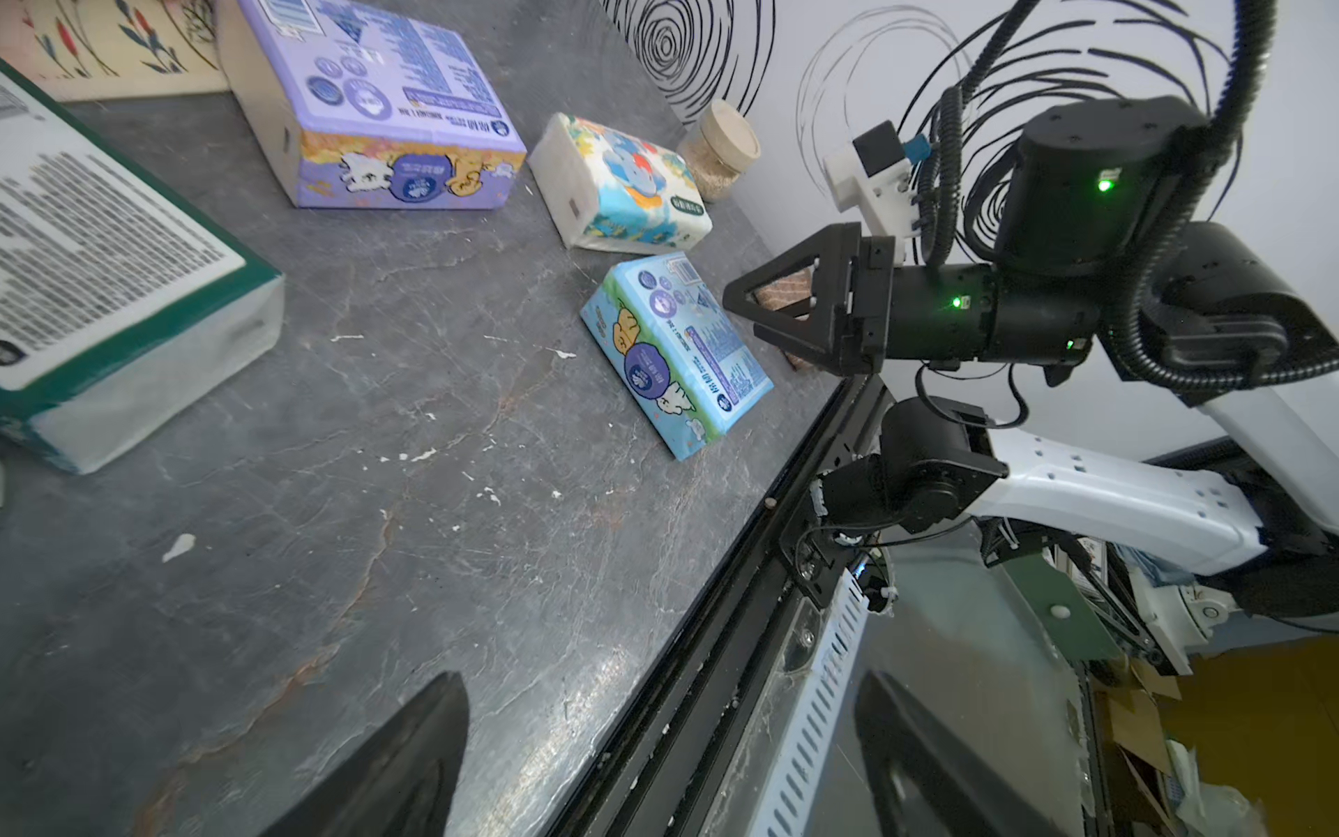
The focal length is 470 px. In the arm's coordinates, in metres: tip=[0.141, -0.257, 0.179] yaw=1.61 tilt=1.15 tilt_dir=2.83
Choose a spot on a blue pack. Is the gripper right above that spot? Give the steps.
Blue pack: at (685, 364)
Where the gripper would land: (428, 718)
Error right in the picture ≈ 0.107 m
Error up in the picture ≈ 0.204 m
Picture right, in the arm's axes = (cos(yaw), sin(yaw)) = (cos(1.61), sin(1.61)) = (-0.039, 0.999)
Picture up, in the arm's axes = (-sin(yaw), cos(yaw)) = (-0.999, -0.039)
Move = error right · picture right + error up · picture up = 0.107 · (-0.039, 0.999) + 0.204 · (-0.999, -0.039) = (-0.208, 0.099) m
Target = tip + move = (0.141, -0.257) + (-0.208, 0.099) = (-0.067, -0.158) m
Distance to move = √((-0.208)² + 0.099²) = 0.230 m
Lined up (within 0.02 m)? 0.230 ≥ 0.02, so no
